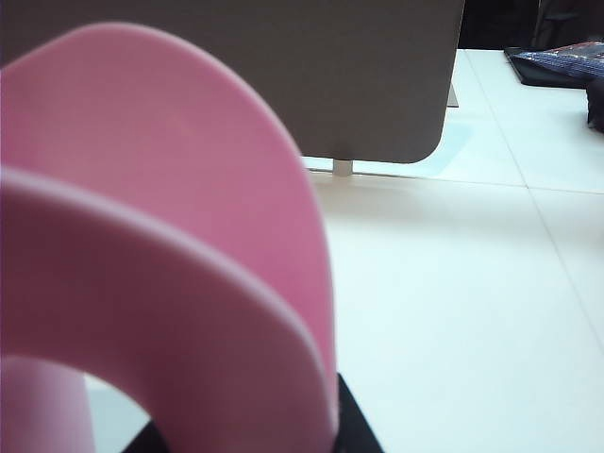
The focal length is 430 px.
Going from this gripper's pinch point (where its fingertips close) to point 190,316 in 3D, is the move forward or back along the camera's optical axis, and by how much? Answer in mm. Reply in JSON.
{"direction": "back", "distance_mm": 28}

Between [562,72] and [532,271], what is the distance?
2.103 ft

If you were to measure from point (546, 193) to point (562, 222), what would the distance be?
5.7 centimetres

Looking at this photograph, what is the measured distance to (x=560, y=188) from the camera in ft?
1.552

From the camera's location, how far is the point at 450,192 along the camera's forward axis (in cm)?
46.5

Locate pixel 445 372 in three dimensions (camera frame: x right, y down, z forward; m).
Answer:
(0.087, 0.092, 0.270)

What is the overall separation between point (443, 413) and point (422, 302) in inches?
3.61

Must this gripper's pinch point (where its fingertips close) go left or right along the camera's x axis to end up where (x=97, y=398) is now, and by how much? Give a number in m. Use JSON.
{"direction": "left", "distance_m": 0.115}

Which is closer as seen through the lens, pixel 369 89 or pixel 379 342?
pixel 379 342

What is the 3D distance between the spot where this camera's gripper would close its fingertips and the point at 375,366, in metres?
0.193

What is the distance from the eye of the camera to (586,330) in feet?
0.982

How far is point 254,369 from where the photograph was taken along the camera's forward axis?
7.1 cm

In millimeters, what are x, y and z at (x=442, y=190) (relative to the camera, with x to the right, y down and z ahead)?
(147, -38, 469)

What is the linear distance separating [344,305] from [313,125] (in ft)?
0.738

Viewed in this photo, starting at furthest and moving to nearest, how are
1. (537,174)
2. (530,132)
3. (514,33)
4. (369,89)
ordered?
(514,33) → (530,132) → (537,174) → (369,89)

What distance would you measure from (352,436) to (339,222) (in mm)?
341

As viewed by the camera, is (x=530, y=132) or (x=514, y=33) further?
(x=514, y=33)

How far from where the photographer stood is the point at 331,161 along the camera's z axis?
1.679ft

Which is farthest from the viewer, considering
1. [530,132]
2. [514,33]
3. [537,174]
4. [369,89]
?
[514,33]

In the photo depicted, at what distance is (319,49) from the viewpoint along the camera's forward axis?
1.379 ft

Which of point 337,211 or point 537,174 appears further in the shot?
point 537,174

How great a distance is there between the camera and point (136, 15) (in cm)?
43.1

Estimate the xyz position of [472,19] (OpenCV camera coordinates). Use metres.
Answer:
(0.939, -1.172, 2.456)

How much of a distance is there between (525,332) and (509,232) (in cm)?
12.9

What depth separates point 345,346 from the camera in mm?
287

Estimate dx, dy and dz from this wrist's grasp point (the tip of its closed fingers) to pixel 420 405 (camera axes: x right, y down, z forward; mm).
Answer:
(75, 68, 155)

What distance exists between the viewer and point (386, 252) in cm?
37.5
